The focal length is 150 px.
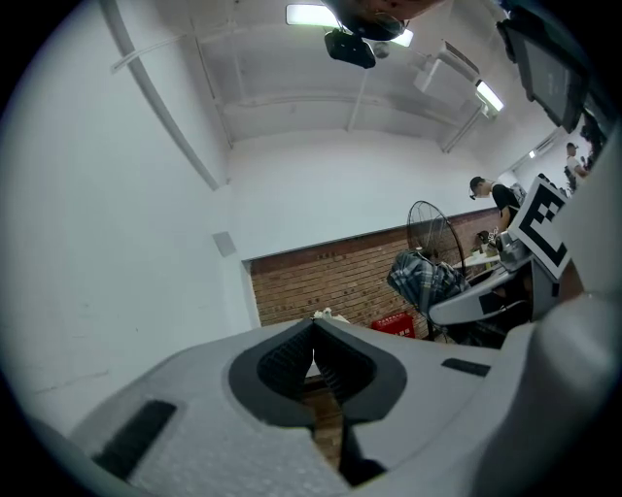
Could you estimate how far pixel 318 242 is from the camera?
4.524ft

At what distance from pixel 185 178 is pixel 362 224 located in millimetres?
1592

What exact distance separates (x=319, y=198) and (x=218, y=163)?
1.134m

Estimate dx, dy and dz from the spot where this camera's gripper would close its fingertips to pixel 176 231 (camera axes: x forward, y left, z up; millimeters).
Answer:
(566, 796, 153)

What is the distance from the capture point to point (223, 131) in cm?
137.9

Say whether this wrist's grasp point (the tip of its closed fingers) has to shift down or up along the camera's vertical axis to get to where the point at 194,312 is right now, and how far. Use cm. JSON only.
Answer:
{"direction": "down", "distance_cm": 31.8}

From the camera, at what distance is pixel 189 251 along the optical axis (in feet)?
2.522

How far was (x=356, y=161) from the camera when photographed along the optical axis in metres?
1.708

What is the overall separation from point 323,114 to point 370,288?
7.737ft

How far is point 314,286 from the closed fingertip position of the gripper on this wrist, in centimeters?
134.7

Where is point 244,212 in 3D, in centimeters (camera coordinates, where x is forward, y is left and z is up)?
(139.4, 68.0, 37.1)

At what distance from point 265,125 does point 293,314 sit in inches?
92.83

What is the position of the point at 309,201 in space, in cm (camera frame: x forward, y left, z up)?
(148.2, 1.8, 49.1)

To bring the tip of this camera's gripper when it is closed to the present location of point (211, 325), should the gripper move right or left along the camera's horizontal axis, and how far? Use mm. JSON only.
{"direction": "left", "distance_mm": 666}

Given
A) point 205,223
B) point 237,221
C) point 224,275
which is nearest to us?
point 205,223

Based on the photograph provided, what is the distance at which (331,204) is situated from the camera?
1495 millimetres

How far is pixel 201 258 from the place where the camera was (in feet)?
2.930

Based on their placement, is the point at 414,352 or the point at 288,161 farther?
the point at 288,161

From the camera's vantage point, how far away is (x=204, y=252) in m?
0.944

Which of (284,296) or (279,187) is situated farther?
(279,187)

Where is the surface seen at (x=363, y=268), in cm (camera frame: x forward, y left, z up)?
(149.7, -56.0, -21.3)

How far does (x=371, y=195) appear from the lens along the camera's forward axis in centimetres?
157.3

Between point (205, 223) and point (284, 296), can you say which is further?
point (284, 296)

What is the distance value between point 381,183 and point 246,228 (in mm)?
1652

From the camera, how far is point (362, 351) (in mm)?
59

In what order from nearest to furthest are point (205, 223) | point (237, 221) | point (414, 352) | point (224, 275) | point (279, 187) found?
point (414, 352) < point (205, 223) < point (224, 275) < point (237, 221) < point (279, 187)

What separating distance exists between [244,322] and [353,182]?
1836 mm
